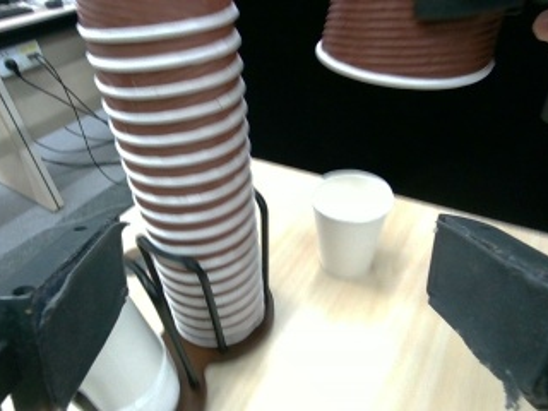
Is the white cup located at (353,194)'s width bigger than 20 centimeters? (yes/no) no
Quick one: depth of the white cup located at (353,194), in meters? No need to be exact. roughly 0.38 meters
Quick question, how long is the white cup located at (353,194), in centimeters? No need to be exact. roughly 11 centimeters
